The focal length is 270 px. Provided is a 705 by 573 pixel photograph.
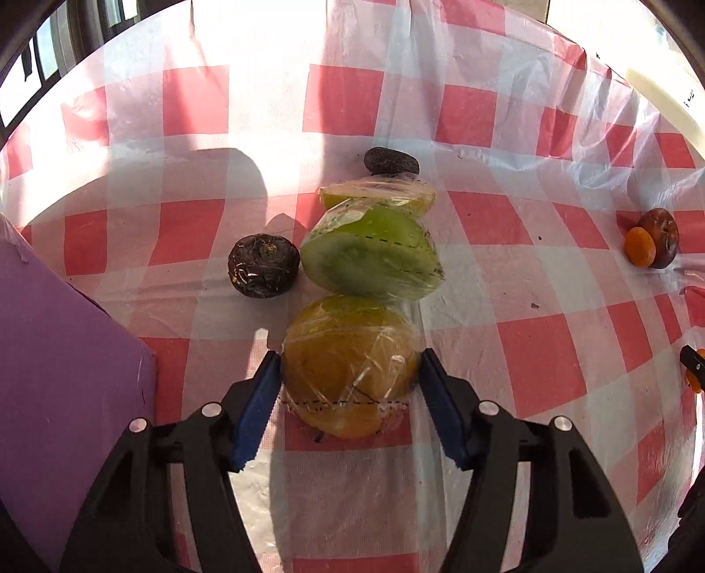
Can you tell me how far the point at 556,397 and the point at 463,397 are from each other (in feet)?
0.273

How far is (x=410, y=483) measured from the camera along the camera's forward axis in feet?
0.311

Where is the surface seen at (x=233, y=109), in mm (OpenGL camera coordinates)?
(-83, 128, -148)

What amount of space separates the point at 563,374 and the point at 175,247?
0.865 feet

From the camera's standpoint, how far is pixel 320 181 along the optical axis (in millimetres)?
193

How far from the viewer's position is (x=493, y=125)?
0.183 meters

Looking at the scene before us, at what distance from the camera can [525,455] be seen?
0.060 meters

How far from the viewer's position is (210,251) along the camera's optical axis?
16.1 centimetres

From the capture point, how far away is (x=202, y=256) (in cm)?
15.9

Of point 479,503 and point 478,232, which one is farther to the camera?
point 478,232

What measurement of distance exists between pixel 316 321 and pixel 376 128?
0.159 m

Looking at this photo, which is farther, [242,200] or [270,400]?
[242,200]

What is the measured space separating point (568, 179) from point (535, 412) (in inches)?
9.57

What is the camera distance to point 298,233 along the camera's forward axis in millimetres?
167

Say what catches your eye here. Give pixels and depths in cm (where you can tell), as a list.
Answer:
- purple box [66,375]
- yellow-orange wrapped fruit [347,366]: 9.3 cm
- small dark fruit [390,160]: 16.8 cm
- green wrapped fruit [375,255]: 9.8 cm
- dark wrinkled fruit [262,264]: 12.6 cm

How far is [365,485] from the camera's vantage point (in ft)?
0.313

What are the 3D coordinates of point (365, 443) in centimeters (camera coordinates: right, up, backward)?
(0.6, -6.6, -10.5)

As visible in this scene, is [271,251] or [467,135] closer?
[271,251]
